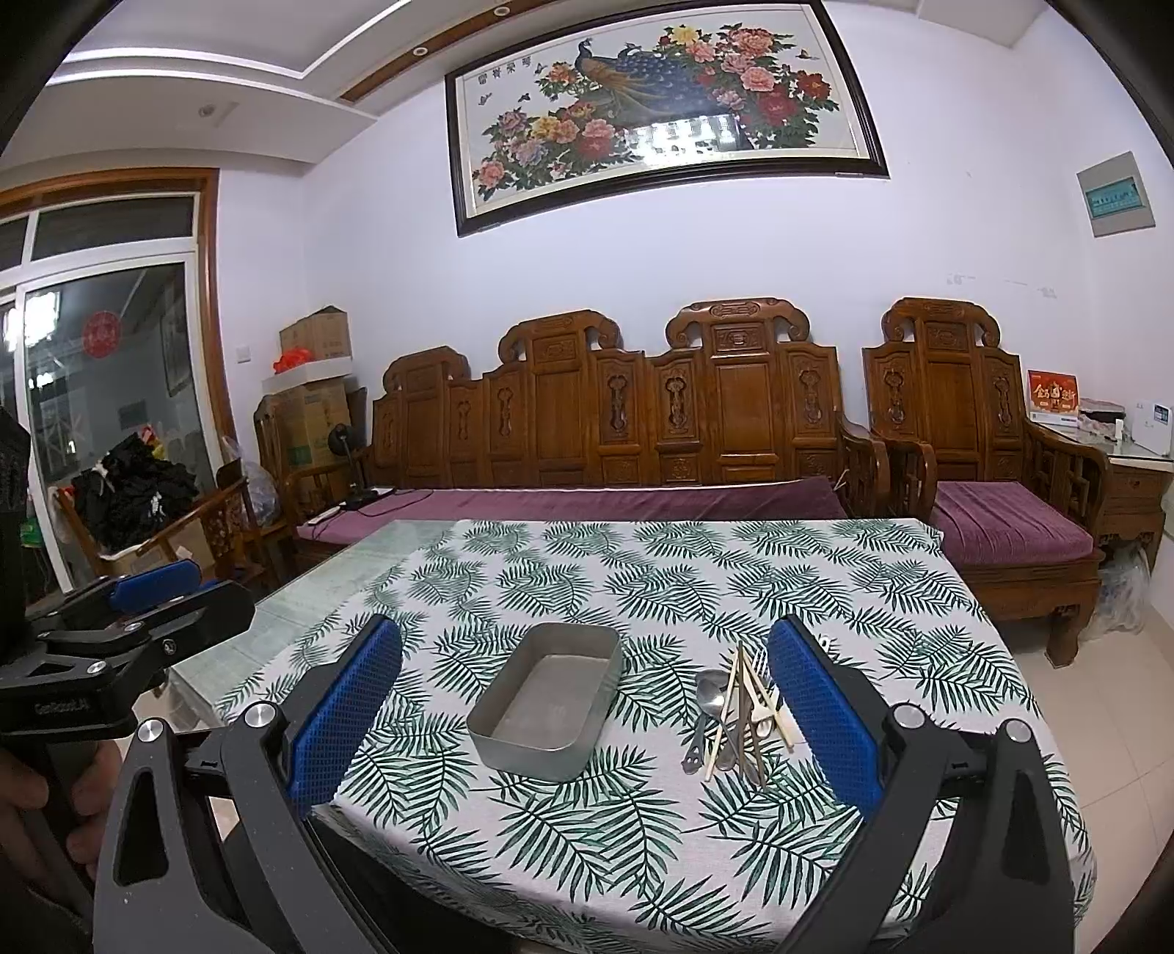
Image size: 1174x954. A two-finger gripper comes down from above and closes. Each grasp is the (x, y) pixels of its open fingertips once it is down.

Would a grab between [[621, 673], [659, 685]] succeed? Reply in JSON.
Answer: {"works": false, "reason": "finger_hits_object"}

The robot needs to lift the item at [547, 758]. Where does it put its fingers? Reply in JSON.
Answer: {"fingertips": [[572, 733], [608, 747]]}

